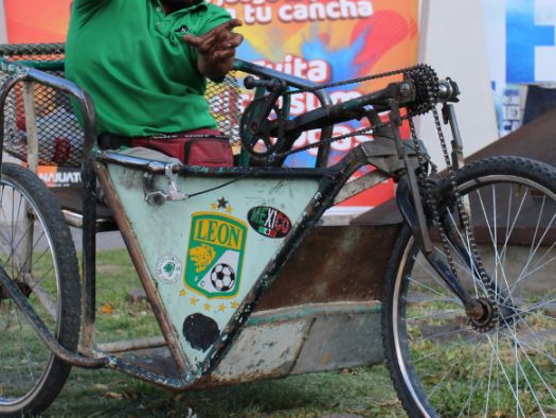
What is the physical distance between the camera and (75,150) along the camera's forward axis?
14.7ft

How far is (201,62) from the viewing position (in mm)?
4040

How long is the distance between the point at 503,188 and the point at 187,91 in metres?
1.28

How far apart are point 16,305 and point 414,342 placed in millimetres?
1652

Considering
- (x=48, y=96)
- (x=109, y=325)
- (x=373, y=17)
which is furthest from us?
(x=373, y=17)

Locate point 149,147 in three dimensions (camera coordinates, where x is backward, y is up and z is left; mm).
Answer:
(-4204, 207, 434)

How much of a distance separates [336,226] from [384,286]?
0.80ft

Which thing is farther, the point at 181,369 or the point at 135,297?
the point at 135,297

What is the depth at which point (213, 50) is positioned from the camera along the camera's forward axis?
151 inches

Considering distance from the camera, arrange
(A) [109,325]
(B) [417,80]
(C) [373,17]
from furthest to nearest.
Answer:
(C) [373,17] → (A) [109,325] → (B) [417,80]

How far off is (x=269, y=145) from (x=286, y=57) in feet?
42.0

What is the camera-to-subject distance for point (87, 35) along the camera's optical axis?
421cm

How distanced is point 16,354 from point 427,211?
1.89 m

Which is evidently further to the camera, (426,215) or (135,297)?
(135,297)

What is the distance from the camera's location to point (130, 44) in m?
4.18

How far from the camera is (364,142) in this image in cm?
366

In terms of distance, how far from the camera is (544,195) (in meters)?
3.39

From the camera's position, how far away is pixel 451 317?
541 cm

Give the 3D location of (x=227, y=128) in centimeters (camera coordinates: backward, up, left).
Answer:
(-478, 31, 20)

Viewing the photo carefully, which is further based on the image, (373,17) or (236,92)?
(373,17)

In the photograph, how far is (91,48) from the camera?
420 centimetres

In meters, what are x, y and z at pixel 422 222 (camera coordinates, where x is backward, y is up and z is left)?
(-3.56, -0.04, -0.42)

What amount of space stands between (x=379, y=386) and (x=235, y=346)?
3.22 feet
